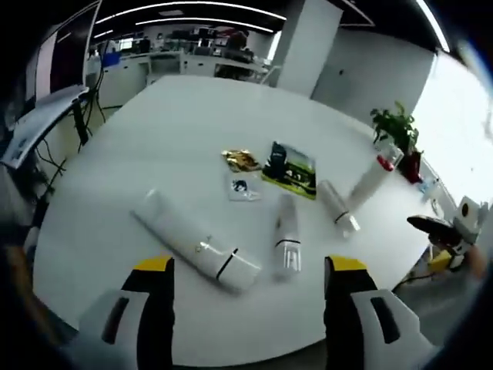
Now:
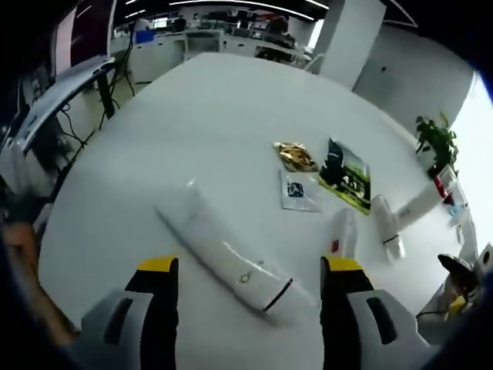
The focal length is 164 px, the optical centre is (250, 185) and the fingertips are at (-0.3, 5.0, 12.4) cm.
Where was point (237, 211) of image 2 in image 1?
[192, 206]
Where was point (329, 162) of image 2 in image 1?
[272, 161]
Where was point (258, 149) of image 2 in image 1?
[208, 158]
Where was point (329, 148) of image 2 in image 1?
[272, 149]
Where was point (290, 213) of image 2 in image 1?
[237, 204]
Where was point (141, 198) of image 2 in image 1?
[119, 205]
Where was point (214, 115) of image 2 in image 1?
[174, 134]
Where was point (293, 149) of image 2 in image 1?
[238, 155]
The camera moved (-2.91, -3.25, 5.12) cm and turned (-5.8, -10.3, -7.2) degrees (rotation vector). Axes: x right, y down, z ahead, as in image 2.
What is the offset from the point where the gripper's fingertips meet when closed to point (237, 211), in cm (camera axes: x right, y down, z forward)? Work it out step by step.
Same point in image 1: (192, 206)
Lens distortion: small
Without the rotation = (192, 206) rotated by (5.8, 10.3, 7.2) degrees = (223, 183)
Shift in y = 183 − 211 = -28 px
Pixels from centre = 183 − 185 = -2 px
Depth = (focal length × move down − pixels from centre × move ahead) ÷ shift = (164 × (-3.25) − (-2) × 5.12) ÷ (-28) = (-533 − (-10.24)) ÷ (-28) = -522.76 ÷ (-28) = 18.7 cm
Right of the camera = (x − centre x) × depth ÷ focal length = (237 − 250) × 18.7 ÷ 164 = -1.5 cm
Down from the camera = (y − centre y) × depth ÷ focal length = (211 − 185) × 18.7 ÷ 164 = 3.0 cm
Offset = (right, down, depth) − fingertips = (-1.5, 3.0, 18.7) − (-0.3, 5.0, 12.4) = (-1.2, -2.0, 6.3) cm
Would the fingertips close on that exact spot? no
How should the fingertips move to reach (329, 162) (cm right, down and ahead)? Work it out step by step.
Same point in image 1: (272, 161)
Lens distortion: too large to triangulate
Depth by eye ≈ 27.3 cm
Right of the camera ≈ 14.5 cm
Down from the camera ≈ -4.2 cm
Offset = (right, down, depth) − fingertips = (14.5, -4.2, 27.3) − (-0.3, 5.0, 12.4) = (14.8, -9.2, 14.9) cm
Would the fingertips close on that exact spot? no
